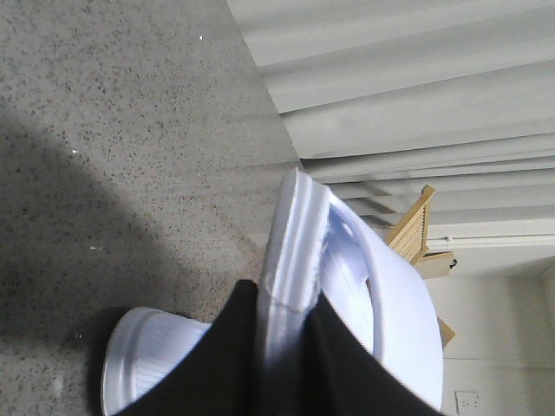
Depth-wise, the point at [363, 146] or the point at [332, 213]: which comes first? It's the point at [332, 213].
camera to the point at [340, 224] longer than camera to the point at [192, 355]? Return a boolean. true
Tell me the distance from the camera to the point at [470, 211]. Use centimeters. Roughly 119.0 cm from the viewpoint.
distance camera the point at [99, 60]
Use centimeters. It's about 29.8 cm away.
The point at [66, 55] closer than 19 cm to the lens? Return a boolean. false
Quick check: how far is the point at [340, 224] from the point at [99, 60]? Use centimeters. It comes to 23.3 cm.
